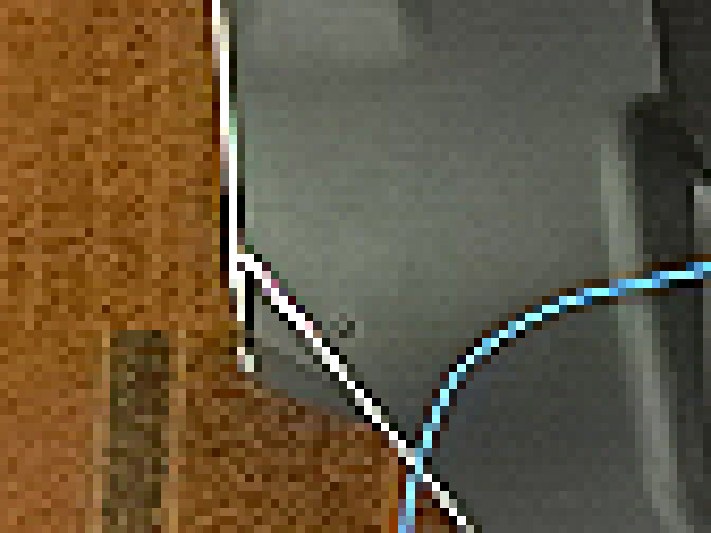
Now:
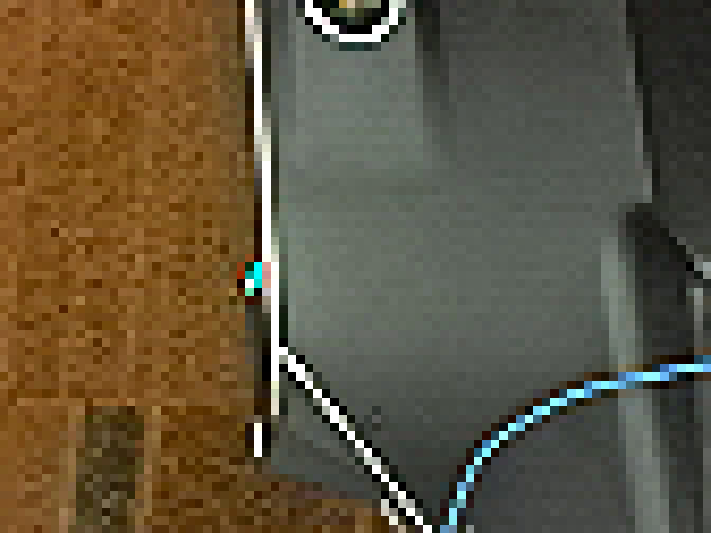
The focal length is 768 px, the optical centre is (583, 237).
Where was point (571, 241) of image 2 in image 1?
[565, 136]
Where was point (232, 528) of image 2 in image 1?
[264, 450]
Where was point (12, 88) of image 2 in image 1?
[30, 10]
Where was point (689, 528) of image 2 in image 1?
[694, 454]
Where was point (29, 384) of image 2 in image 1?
[59, 307]
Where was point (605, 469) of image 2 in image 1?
[600, 388]
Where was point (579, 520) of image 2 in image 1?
[571, 442]
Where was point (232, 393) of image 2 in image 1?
hidden
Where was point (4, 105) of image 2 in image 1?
[23, 27]
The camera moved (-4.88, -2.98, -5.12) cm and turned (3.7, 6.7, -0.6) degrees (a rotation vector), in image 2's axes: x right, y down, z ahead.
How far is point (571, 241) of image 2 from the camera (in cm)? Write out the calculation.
Match in image 1: (565, 136)
Lens distortion: small
With the camera's turn undone = (565, 136) rotated by (-3.7, -6.7, 0.6) degrees = (476, 185)
Shift in x = 476 - 571 = -95 px
Pixels from centre = 476 - 583 = -107 px
Depth = (focal length * move right - pixels from centre * move ahead) / shift = (768 * (-4.88) - (-107) * (-5.12)) / (-95) = (-3747.84 - 547.84) / (-95) = -4295.68 / (-95) = 45.2 cm
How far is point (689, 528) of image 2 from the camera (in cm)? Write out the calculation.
Match in image 1: (694, 454)
Lens distortion: small
With the camera's turn undone = (694, 454) rotated by (-3.7, -6.7, 0.6) degrees = (602, 507)
Shift in x = 602 - 689 = -87 px
Pixels from centre = 602 - 583 = 19 px
Depth = (focal length * move right - pixels from centre * move ahead) / shift = (768 * (-4.88) - 19 * (-5.12)) / (-87) = (-3747.84 - (-97.28)) / (-87) = -3650.56 / (-87) = 42.0 cm
